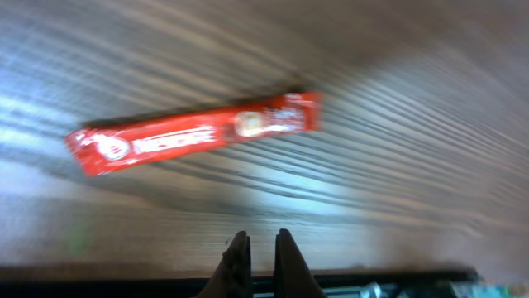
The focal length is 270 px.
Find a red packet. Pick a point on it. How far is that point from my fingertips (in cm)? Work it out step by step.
Where the fingertips would meet: pixel (262, 244), depth ≈ 9.5 cm
Red packet: pixel (112, 148), depth ≈ 15.9 cm
Ahead = object depth - fingertip depth = 15.9 - 9.5 = 6.4 cm
Right of the fingertips ≈ -9.0 cm
Down from the fingertips ≈ -3.4 cm
Distance = √(ahead² + right² + down²) = √(6.4² + (-9.0)² + (-3.4)²) = 11.6 cm
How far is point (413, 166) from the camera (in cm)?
27.8
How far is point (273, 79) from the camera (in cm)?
17.9
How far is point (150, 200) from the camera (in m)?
0.197
